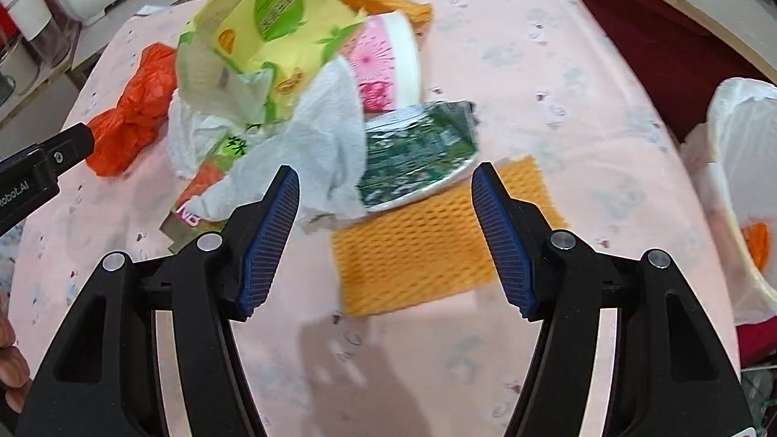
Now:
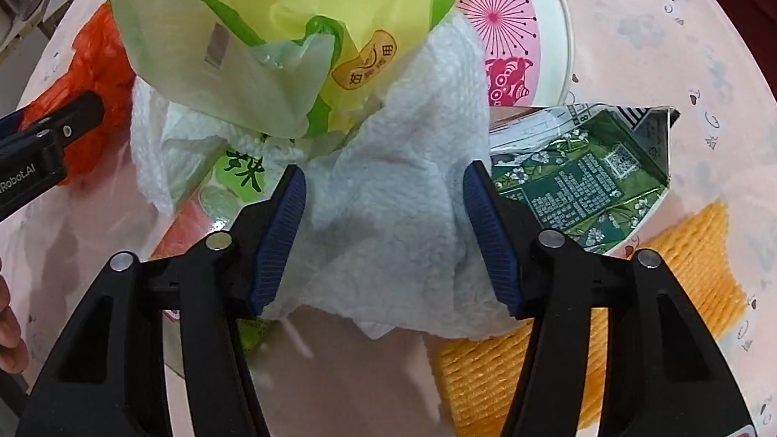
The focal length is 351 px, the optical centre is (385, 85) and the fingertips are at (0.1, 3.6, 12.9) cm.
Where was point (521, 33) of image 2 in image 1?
[384, 67]
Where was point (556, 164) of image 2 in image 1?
[410, 137]
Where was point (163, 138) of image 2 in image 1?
[192, 131]
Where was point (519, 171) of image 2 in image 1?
[386, 141]
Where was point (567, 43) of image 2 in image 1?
[417, 71]
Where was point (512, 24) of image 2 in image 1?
[378, 62]
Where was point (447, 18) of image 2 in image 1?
[332, 59]
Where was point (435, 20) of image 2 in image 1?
[325, 60]
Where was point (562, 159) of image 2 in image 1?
[415, 134]
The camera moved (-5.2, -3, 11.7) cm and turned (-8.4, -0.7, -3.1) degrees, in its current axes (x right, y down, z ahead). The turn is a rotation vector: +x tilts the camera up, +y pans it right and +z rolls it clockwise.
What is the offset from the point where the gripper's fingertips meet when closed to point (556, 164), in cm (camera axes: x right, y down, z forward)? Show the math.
Match in image 1: (410, 137)
Lens distortion: too large to triangulate
Depth by eye ≈ 12.6 cm
Right of the camera ≈ 6.8 cm
Down from the camera ≈ 3.2 cm
Offset = (right, down, depth) - fingertips = (6.8, 3.2, 12.6) - (0.1, 3.6, 12.9) = (6.7, -0.4, -0.3) cm
Would the fingertips close on that exact spot? no
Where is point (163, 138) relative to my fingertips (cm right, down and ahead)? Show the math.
Match in image 1: (192, 131)
Lens distortion: large, but it has little effect on this depth
Corrected for the turn = (192, 131) rotated by (8.4, 0.7, 3.1) degrees = (198, 69)
Disparity in y = 69 - 138 = -69 px
Pixels from centre = 69 - 85 = -16 px
Depth = (focal length * move down - pixels from centre * move ahead) / disparity = (351 * (-3) - (-16) * 11.7) / (-69) = (-1053 - (-187.2)) / (-69) = -865.8 / (-69) = 12.5 cm
Right of the camera ≈ -9.4 cm
Down from the camera ≈ 2.2 cm
Offset = (right, down, depth) - fingertips = (-9.4, 2.2, 12.5) - (0.1, 3.6, 12.9) = (-9.5, -1.4, -0.4) cm
Would the fingertips close on that exact spot? no
